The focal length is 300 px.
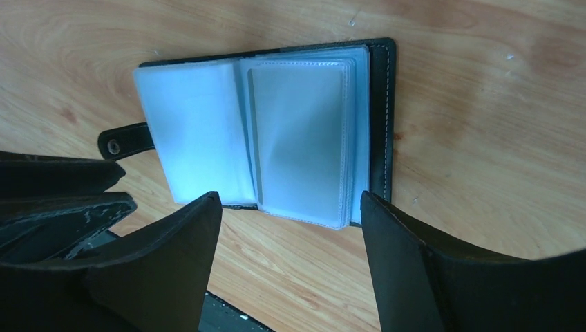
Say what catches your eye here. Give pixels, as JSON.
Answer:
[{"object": "clear sleeves", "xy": [297, 138]}]

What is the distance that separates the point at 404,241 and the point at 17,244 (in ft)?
0.487

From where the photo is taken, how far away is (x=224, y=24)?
0.545ft

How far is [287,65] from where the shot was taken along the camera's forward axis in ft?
0.487

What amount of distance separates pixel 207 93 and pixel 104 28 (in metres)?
0.099

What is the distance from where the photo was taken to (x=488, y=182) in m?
0.145

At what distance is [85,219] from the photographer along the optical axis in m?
0.132

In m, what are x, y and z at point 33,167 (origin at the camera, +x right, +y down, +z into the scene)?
(-0.110, 0.001, 0.125)

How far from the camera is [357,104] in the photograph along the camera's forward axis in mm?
146

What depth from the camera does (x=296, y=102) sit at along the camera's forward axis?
0.510 feet

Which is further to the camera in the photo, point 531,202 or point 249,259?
point 249,259

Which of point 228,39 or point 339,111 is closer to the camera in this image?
point 339,111

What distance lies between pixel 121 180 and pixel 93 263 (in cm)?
22.9

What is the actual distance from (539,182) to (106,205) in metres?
0.200

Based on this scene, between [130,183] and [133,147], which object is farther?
[130,183]

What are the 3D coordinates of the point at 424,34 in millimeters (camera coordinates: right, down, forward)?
(60, -58, 131)

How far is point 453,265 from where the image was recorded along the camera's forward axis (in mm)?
63

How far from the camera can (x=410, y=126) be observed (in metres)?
0.149
